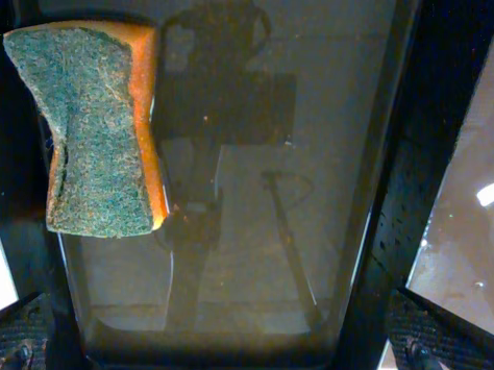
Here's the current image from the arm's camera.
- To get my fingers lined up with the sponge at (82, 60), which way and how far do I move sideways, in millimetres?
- Probably 47 millimetres to the left.
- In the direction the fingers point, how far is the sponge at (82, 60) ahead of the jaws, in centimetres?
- Estimated 5.2 centimetres.
